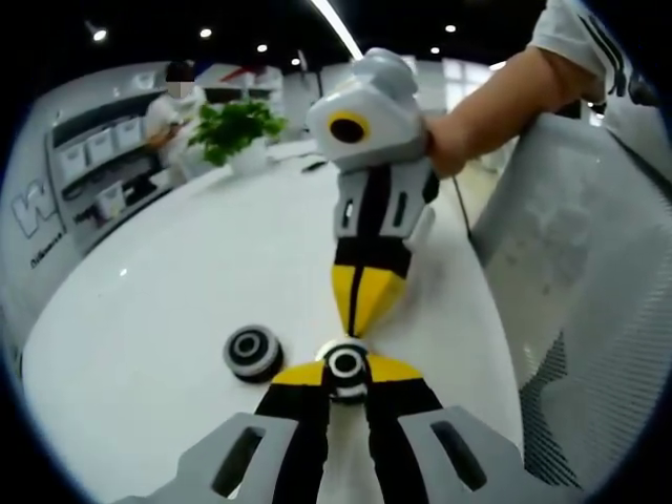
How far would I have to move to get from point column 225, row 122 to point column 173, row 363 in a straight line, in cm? 71.3 cm.
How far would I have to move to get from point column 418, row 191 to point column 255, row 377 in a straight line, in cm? 16.3 cm.
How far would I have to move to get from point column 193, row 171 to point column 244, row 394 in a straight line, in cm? 151.5 cm.
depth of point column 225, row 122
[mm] 553 mm.
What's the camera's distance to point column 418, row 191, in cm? 13.5 cm.
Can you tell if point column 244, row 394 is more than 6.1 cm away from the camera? Yep.
